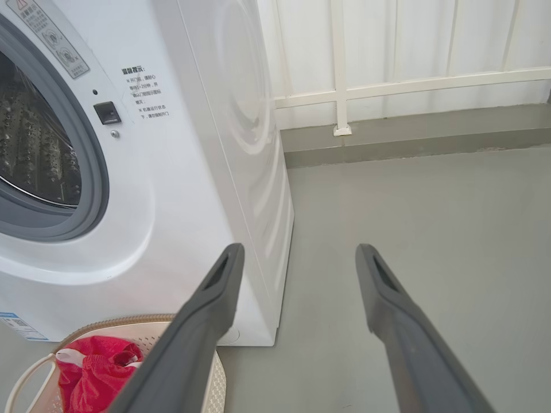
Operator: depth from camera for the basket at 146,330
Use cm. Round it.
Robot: About 50 cm.
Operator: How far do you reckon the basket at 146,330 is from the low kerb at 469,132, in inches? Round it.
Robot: About 45 in.
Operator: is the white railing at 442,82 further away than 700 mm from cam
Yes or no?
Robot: Yes.
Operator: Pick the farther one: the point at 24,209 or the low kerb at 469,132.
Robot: The low kerb at 469,132.
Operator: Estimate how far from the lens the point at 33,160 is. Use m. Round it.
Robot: About 0.58 m.
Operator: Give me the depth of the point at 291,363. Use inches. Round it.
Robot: About 20 in.
